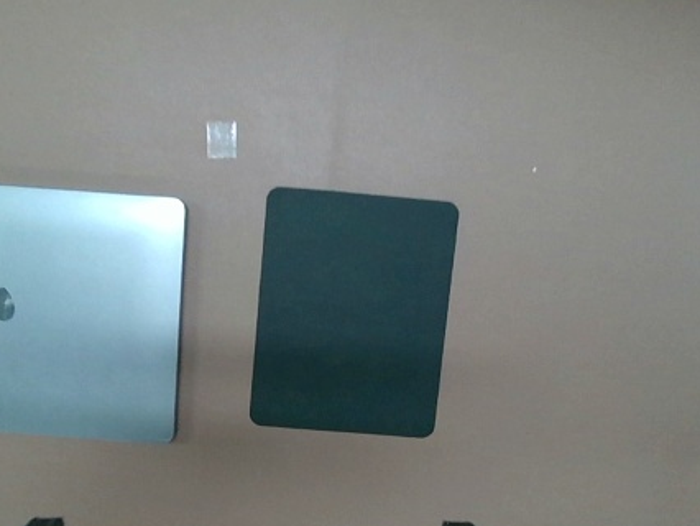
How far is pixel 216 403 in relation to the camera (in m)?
0.542

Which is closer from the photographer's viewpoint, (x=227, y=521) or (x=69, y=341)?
(x=69, y=341)

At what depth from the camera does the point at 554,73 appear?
55.6 cm

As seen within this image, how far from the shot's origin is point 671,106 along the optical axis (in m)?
0.568

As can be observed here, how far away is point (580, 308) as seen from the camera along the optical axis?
1.877 ft

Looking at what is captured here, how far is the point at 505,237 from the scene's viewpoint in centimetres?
56.0

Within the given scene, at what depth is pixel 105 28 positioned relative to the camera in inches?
20.21

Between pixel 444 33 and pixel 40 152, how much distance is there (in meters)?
0.350

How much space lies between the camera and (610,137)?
1.851 ft

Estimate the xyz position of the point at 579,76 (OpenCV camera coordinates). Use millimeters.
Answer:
(191, -155, 558)

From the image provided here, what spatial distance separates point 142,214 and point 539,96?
34.7 cm

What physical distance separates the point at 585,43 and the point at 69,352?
1.656 feet

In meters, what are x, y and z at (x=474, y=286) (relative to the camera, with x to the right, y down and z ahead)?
(0.106, 0.021, 0.560)

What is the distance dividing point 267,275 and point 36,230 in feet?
0.638

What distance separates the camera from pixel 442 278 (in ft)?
1.824

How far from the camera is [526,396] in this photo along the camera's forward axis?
572 mm

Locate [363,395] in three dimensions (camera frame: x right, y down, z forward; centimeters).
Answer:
(1.2, 11.6, 55.5)

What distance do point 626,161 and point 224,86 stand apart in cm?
34.7

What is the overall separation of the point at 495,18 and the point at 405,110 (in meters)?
0.105

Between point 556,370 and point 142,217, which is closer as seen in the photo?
point 142,217

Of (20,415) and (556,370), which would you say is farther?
(556,370)
